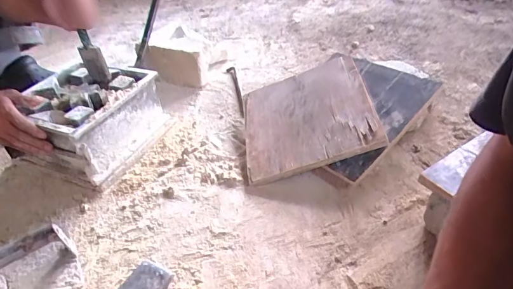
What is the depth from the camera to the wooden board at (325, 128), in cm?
72.2
